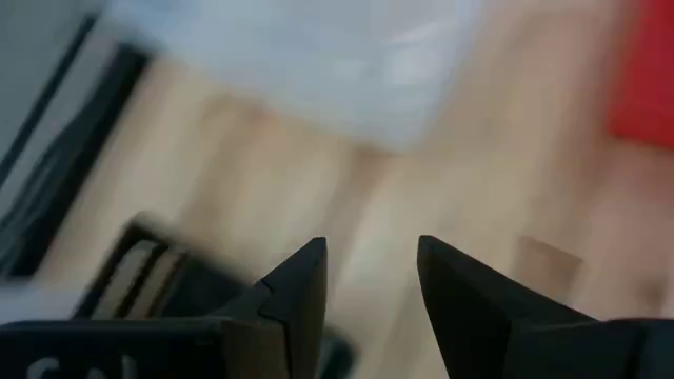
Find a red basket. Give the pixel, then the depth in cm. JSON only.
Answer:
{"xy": [645, 68], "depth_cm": 22.1}

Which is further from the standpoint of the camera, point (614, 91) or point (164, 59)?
point (164, 59)

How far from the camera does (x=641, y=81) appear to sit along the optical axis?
219 millimetres

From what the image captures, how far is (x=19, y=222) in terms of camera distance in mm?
289

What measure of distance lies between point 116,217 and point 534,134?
320 millimetres

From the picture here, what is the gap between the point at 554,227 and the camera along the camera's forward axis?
21.2 centimetres

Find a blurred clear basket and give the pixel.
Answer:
[316,58]

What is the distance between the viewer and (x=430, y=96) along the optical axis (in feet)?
0.81

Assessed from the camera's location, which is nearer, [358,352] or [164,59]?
[358,352]

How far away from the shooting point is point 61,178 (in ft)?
0.95

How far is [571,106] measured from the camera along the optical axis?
0.23 metres

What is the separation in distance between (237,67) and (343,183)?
137 mm

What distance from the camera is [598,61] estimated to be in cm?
22.8

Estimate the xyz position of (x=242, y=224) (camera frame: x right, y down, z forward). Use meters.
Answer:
(-0.072, 0.023, 0.252)

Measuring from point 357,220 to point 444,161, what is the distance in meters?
0.07

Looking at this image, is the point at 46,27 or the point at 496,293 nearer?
the point at 496,293

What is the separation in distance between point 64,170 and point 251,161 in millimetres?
172

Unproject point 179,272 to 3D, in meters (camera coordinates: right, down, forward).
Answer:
(-0.119, 0.058, 0.251)

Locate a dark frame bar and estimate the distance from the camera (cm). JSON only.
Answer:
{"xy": [63, 178], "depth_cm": 28.9}

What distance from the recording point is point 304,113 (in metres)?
0.26
